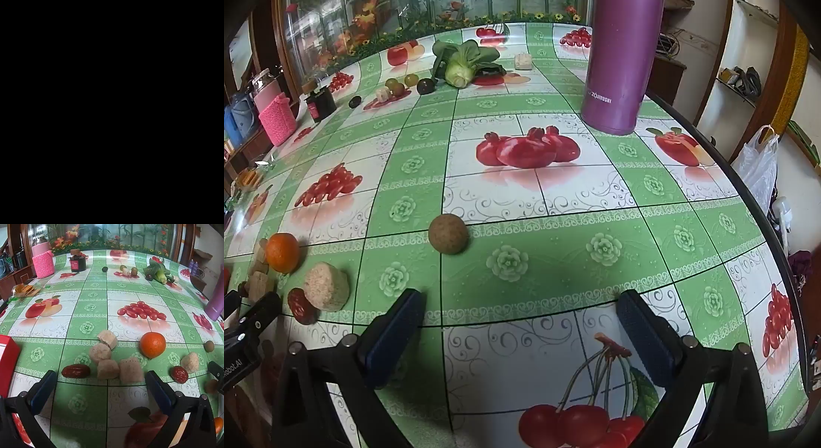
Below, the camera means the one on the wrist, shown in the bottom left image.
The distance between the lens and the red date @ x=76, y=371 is 0.098 m.
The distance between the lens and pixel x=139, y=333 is 0.152 m.
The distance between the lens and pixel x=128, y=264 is 0.403 m.
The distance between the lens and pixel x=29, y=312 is 0.169 m.
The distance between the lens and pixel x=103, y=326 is 0.154 m.
